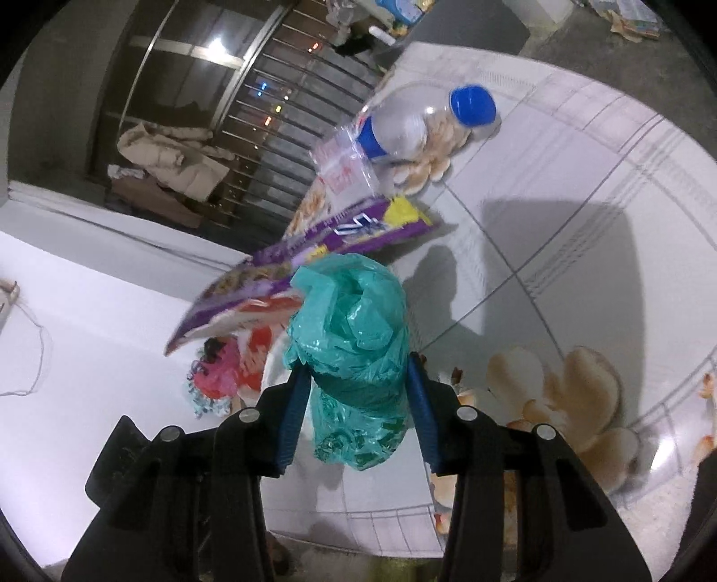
[request] What depth does the camera see the spot at pixel (382, 256) at?
[reply] roughly 24.9 cm
[request] Compared with the table at (560, 215), is the spot at pixel (225, 391) farther from the camera? Answer yes or no.
[reply] yes
[request] Give the depth of the spot at pixel (136, 334) relative to the camera.
[reply] roughly 118.7 cm
